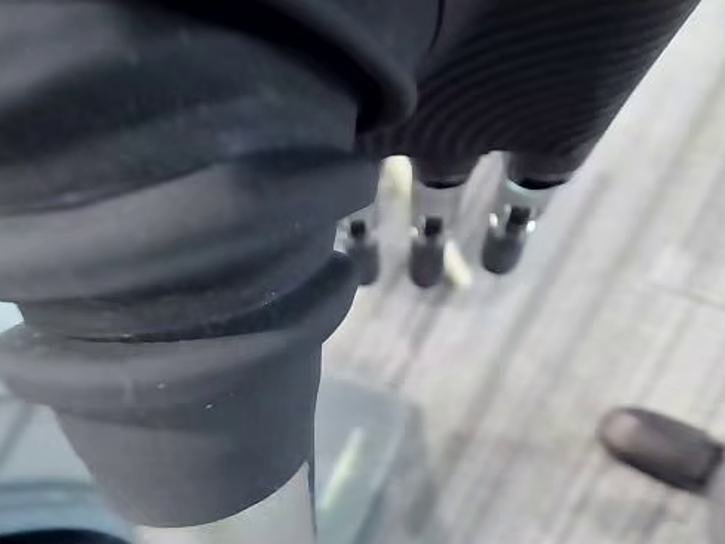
The range from the camera to point (578,381) is 52.8 centimetres.
From where the picture was taken, point (447,357) is about 60.6 centimetres away.
Point (273,473) has a depth from the camera of 7.3 centimetres.
Relative to the camera, point (666,518) sits at a depth of 45.6 centimetres.
Point (442,325) and point (598,460) differ in depth, and the closer of them is point (598,460).
